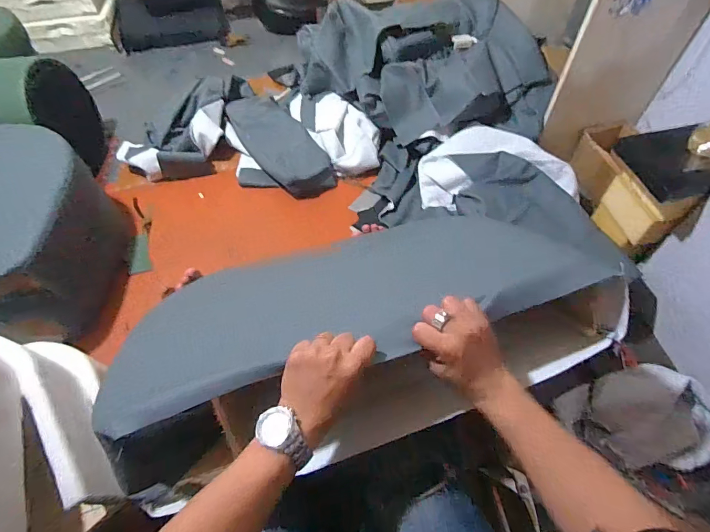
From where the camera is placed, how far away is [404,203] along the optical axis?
110.8 centimetres

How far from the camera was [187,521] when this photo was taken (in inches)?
13.30

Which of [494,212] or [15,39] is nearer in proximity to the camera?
[494,212]

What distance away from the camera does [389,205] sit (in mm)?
1113

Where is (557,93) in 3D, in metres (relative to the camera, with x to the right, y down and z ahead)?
(0.523, -0.446, 0.995)

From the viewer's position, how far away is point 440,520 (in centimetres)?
50.2

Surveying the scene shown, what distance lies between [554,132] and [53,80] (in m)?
1.424

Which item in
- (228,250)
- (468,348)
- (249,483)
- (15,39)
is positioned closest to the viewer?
(249,483)

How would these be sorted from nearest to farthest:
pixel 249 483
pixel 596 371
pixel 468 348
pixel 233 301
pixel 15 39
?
pixel 249 483, pixel 468 348, pixel 233 301, pixel 596 371, pixel 15 39

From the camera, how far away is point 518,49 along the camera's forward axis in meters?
1.081

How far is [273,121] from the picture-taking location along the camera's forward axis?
4.102 feet

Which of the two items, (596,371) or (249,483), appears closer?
(249,483)

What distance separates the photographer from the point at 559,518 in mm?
391

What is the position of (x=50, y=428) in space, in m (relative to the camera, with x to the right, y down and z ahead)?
(-0.496, 0.264, 0.627)

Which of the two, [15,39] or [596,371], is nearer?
[596,371]

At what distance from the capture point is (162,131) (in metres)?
1.190

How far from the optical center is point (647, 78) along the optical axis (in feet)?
3.201

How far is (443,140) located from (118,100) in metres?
1.182

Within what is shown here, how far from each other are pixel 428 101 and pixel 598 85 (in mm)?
425

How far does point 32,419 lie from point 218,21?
1734mm

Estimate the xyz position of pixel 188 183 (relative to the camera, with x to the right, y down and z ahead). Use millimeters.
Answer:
(-531, -264, 1230)

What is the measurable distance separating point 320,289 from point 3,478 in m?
0.541

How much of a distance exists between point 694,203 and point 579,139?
1.332 ft
